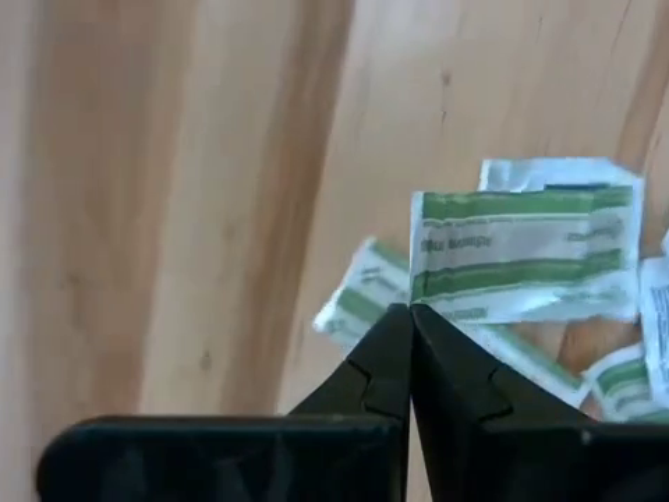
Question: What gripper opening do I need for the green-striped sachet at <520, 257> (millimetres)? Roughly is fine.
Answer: 40

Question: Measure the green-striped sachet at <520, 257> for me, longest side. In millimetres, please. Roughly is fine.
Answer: 72

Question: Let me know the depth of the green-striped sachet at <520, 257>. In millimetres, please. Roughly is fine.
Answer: 140

